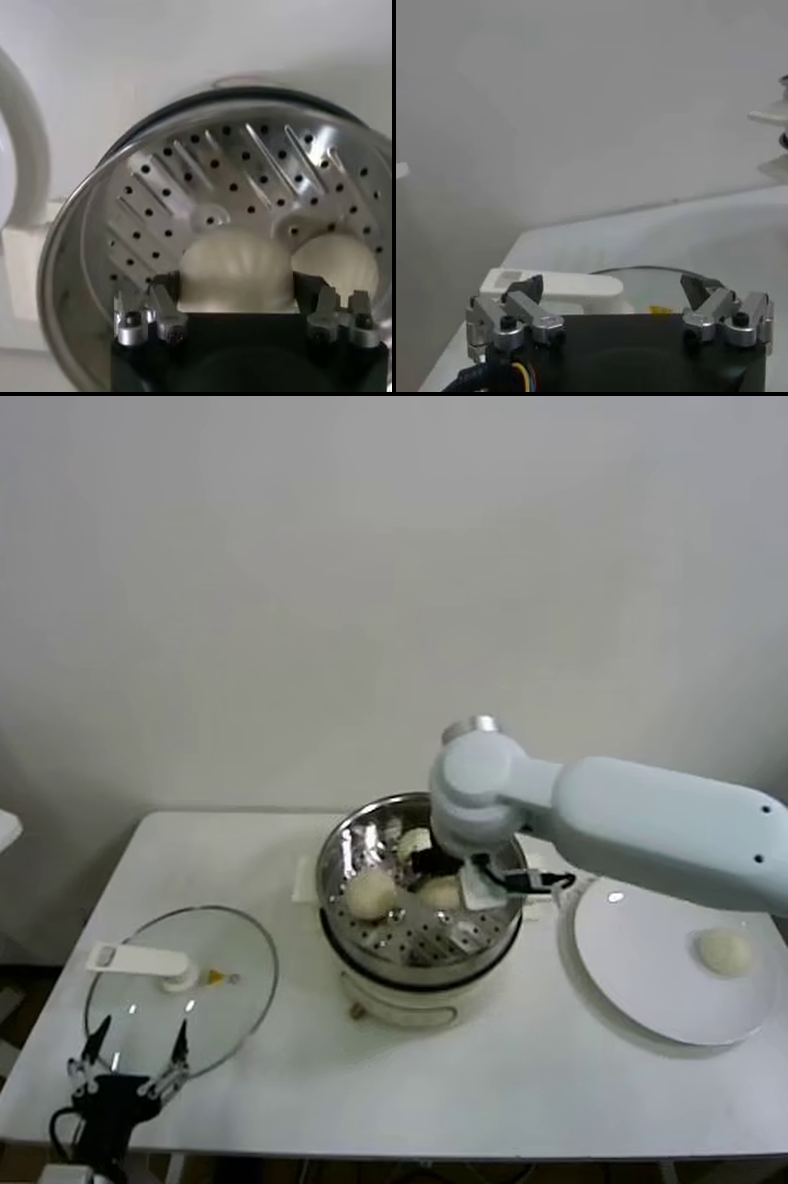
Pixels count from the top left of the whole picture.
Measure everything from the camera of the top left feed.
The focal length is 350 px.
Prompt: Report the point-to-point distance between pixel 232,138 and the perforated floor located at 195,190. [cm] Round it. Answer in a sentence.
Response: They're about 5 centimetres apart.

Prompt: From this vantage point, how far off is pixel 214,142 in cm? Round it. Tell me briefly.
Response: Approximately 27 centimetres.

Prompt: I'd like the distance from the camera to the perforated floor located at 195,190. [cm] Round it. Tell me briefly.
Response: Roughly 28 centimetres.

